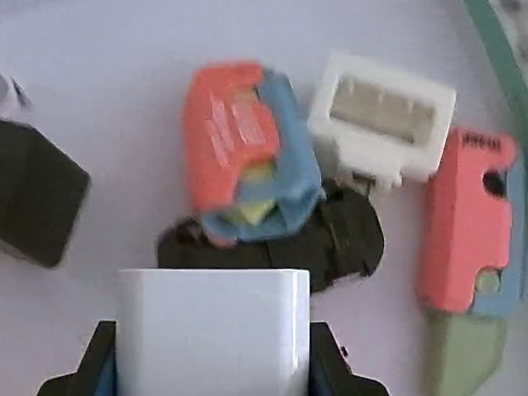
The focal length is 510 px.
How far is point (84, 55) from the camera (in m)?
0.224
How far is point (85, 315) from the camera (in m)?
0.192
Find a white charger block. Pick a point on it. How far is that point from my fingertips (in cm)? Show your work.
Where the fingertips would meet: pixel (211, 342), depth: about 12.9 cm
White charger block: pixel (213, 364), depth: about 9.9 cm
Forward = object depth - fingertip depth = 9.9 - 12.9 = -3.0 cm
Right of the fingertips: about 0.0 cm
Down from the fingertips: about -0.4 cm
Total distance = sqrt(forward^2 + right^2 + down^2) = sqrt((-3.0)^2 + 0.0^2 + (-0.4)^2) = 3.0 cm
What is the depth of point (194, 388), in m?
0.099
